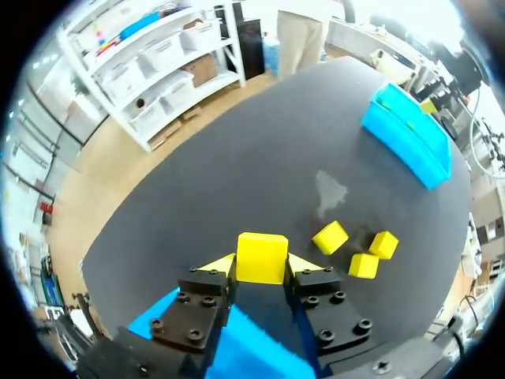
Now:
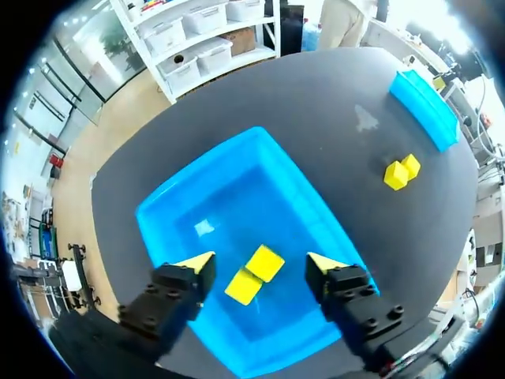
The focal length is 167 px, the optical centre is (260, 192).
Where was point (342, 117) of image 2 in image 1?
[297, 201]
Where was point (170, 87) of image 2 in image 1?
[139, 131]
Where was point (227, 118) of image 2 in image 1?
[171, 227]
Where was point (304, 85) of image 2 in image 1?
[249, 160]
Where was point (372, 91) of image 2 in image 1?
[341, 134]
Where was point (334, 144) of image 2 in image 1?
hidden
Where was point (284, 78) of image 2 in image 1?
[225, 153]
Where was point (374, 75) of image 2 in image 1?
[343, 104]
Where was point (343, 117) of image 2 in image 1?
[299, 201]
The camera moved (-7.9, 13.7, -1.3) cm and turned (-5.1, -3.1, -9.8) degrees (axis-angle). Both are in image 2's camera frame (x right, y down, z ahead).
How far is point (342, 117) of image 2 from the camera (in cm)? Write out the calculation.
Same point in image 1: (297, 201)
Lens distortion: too large to triangulate
Depth by eye: about 24.7 cm
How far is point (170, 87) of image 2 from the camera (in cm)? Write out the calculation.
Same point in image 1: (139, 131)
Lens distortion: too large to triangulate
Depth by eye: about 104.3 cm
